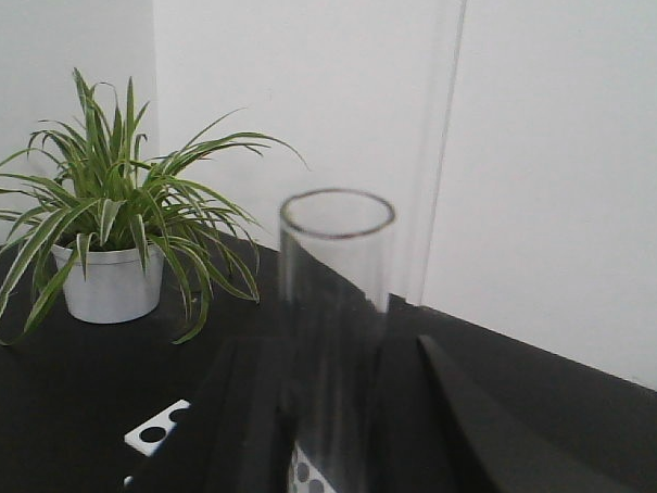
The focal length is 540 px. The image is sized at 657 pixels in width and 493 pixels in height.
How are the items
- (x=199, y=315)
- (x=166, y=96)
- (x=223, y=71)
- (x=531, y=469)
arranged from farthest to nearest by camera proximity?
(x=166, y=96), (x=223, y=71), (x=199, y=315), (x=531, y=469)

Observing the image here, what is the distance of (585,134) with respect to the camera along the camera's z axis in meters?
0.76

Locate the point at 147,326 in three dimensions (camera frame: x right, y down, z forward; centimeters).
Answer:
(-28.0, 12.4, 83.7)

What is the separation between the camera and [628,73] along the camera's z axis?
0.71m

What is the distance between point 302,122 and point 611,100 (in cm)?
53.2

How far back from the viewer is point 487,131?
84.0 centimetres

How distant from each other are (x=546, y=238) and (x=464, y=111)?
23.6cm

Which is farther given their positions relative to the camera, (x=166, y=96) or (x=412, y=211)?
(x=166, y=96)

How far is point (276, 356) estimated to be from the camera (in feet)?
0.34

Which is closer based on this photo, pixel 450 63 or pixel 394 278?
pixel 450 63

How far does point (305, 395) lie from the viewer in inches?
4.01

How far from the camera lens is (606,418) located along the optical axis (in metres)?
0.72

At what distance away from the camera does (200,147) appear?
855mm

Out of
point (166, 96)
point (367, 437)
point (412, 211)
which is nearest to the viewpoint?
point (367, 437)

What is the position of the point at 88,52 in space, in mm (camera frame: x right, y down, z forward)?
(-496, -402, 1107)

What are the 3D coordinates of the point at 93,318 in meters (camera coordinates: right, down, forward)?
(-0.357, 0.110, 0.825)

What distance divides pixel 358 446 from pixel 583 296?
81.7 centimetres

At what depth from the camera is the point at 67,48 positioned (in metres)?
1.07

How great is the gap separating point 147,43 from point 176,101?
14.1 cm

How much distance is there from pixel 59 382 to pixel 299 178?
56.9 centimetres

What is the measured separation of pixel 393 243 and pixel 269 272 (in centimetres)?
25.3

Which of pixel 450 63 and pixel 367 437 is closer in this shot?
pixel 367 437

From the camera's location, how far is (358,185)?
999mm
